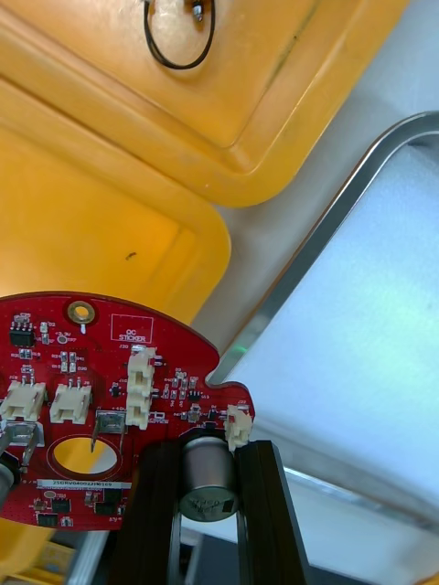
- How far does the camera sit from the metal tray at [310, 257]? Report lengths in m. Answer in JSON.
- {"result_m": 0.205}
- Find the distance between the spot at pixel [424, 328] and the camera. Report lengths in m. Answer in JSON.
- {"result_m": 0.261}
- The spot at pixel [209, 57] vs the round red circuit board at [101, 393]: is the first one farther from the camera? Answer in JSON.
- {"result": true}
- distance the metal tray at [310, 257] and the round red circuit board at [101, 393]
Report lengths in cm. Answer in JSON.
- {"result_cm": 14.5}
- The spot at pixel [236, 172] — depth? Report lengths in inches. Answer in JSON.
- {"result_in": 5.9}
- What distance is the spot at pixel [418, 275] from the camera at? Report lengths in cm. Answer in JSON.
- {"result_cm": 24.3}
